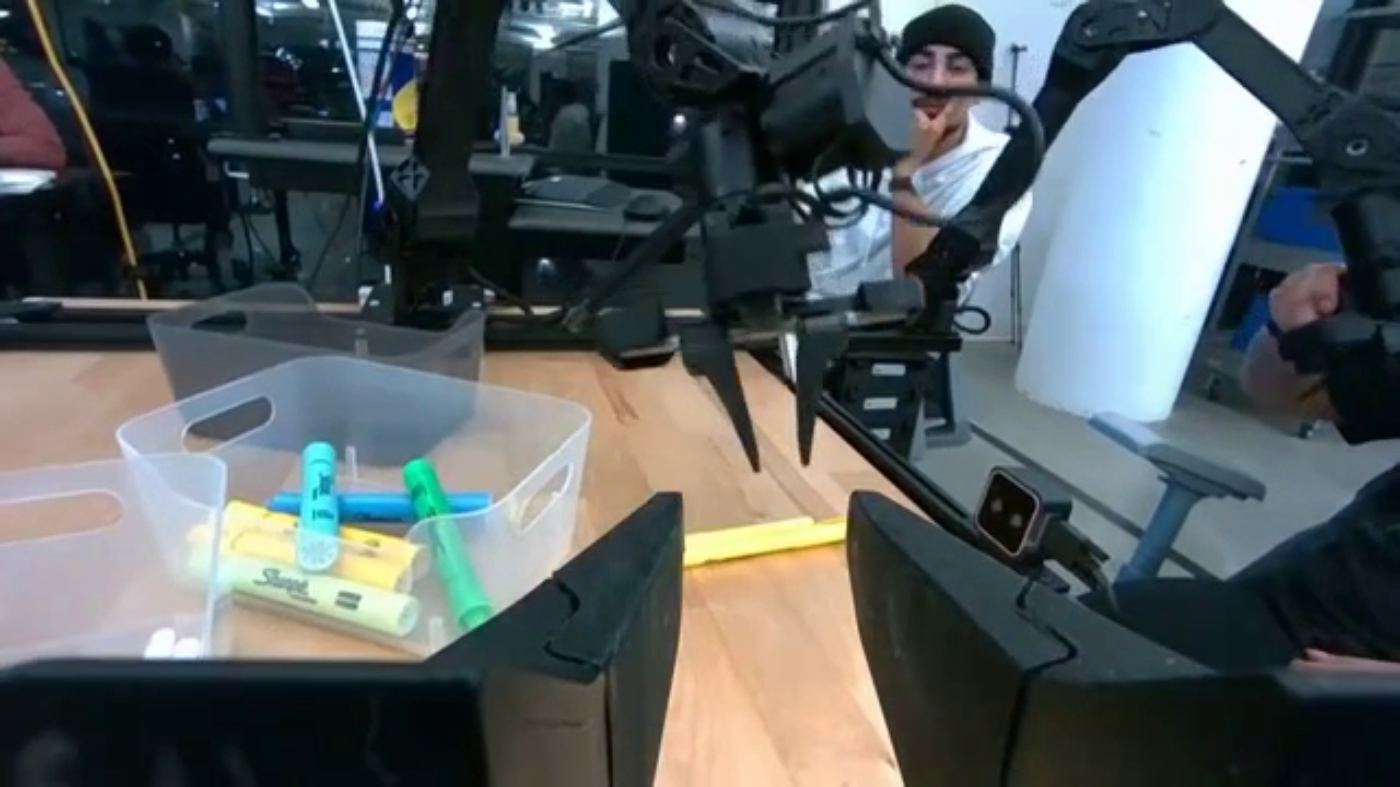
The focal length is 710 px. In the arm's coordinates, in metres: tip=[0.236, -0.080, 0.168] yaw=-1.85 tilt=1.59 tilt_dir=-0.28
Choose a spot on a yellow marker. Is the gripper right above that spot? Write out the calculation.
Yellow marker: at (307, 600)
Going straight down, the gripper lands: below the image
Error right in the image ≈ -0.187 m
Error up in the image ≈ 0.195 m
Image right, in the arm's axes = (cos(yaw), sin(yaw)) = (cos(-1.85), sin(-1.85)) = (-0.276, -0.961)
Image up, in the arm's axes = (-sin(yaw), cos(yaw)) = (0.961, -0.276)
Move = error right · image right + error up · image up = -0.187 · (-0.276, -0.961) + 0.195 · (0.961, -0.276) = (0.239, 0.126) m
Goal = tip + move = (0.236, -0.080) + (0.239, 0.126) = (0.475, 0.046) m
Length of the move = √(0.239² + 0.126²) = 0.270 m
Lined up (within 0.02 m)? 0.270 ≥ 0.02, so no
